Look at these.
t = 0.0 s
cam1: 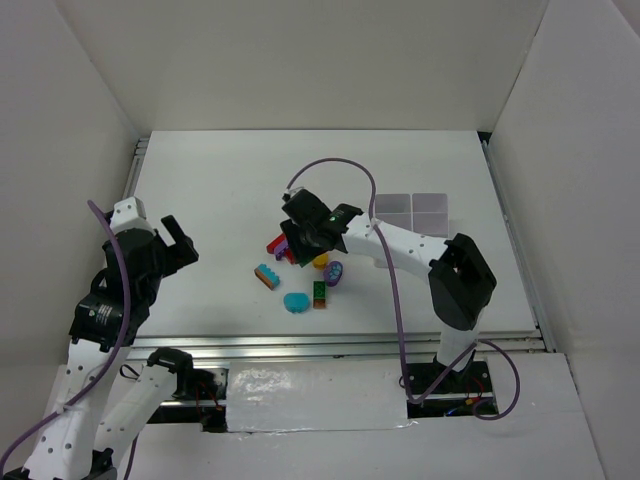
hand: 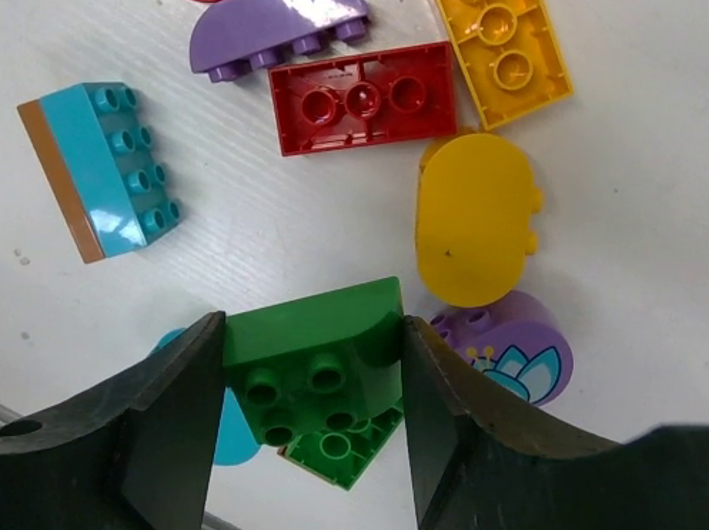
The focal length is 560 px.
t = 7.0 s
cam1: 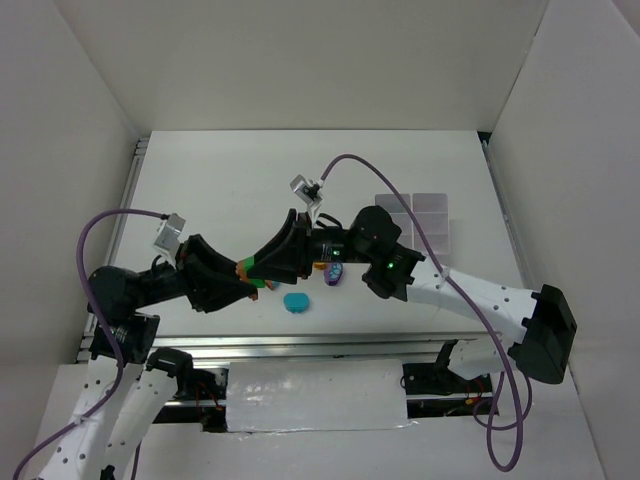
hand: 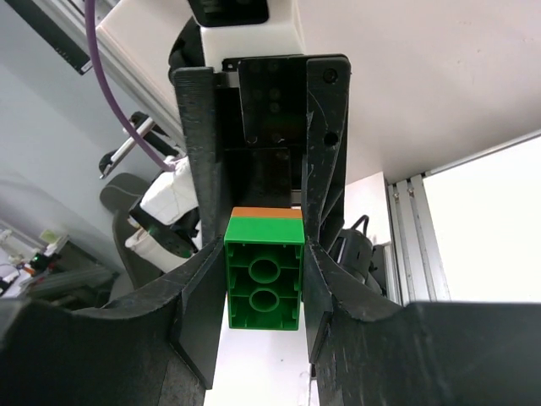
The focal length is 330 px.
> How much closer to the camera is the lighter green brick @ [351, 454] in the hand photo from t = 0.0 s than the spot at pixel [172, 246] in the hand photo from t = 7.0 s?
11.1 inches
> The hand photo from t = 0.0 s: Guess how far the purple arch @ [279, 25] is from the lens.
Approximately 7.1 inches
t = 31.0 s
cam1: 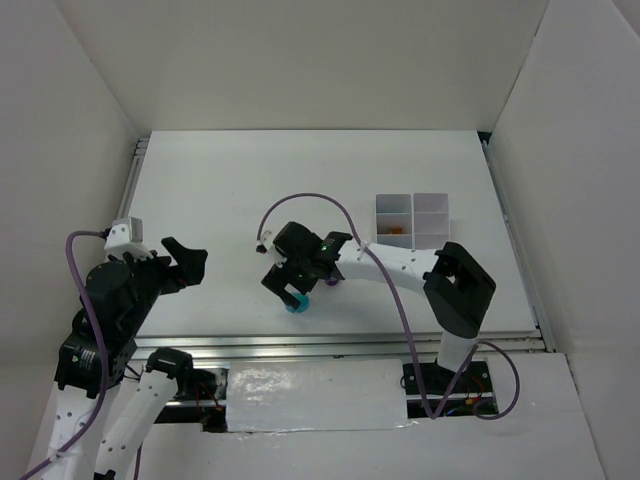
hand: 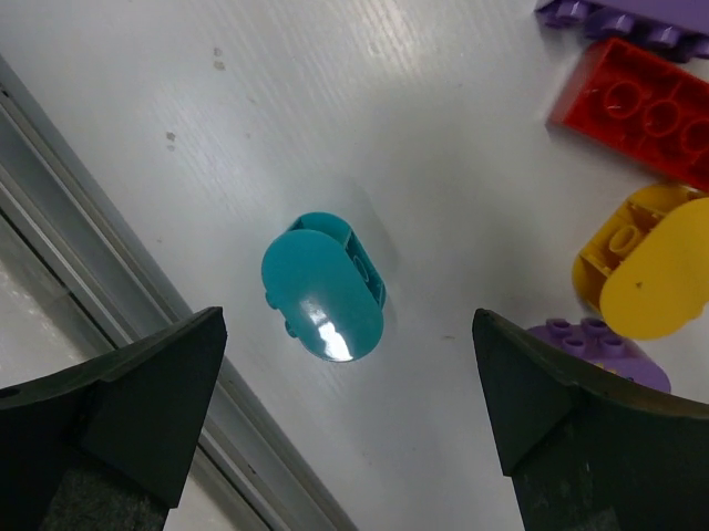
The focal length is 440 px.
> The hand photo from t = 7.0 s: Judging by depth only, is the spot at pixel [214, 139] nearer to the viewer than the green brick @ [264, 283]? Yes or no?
No
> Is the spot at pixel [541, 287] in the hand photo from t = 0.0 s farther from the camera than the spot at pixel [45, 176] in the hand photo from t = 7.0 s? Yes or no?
No
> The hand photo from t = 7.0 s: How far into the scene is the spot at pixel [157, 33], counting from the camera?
Approximately 22.2 inches
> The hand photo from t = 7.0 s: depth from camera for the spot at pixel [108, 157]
Approximately 30.6 inches
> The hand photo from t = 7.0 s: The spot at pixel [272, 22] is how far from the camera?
Approximately 6.9 inches
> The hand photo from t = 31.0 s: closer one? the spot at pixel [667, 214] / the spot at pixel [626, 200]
The spot at pixel [667, 214]
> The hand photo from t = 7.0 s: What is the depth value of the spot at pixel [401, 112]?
Approximately 24.3 inches
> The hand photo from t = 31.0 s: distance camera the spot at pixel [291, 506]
Approximately 10.8 inches
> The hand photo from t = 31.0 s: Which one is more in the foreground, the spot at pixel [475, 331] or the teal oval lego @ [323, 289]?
The spot at pixel [475, 331]
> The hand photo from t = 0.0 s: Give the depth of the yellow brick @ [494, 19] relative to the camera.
Approximately 7.4 inches
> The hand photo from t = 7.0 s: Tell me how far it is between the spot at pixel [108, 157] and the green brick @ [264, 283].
Approximately 29.9 inches
